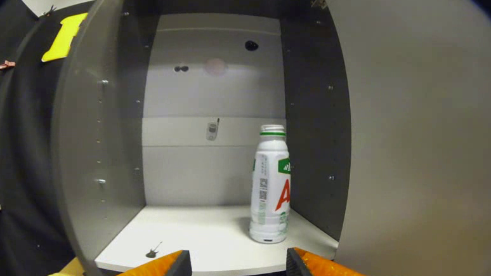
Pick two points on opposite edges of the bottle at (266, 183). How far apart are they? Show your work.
Physical span ~ 5.5 cm
Edge pixels: (252, 183), (290, 185)
Span in pixels = sqrt((290 - 252)**2 + (185 - 183)**2) = 38 px
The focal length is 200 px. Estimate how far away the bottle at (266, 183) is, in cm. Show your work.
Depth = focal length * physical span / span in pixels = 200 * 5.5 / 38 = 28.9 cm
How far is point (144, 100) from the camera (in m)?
0.45
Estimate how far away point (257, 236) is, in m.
0.30
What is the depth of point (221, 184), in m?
0.49
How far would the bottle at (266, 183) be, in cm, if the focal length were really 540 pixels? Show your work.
Depth = focal length * physical span / span in pixels = 540 * 5.5 / 38 = 78.2 cm
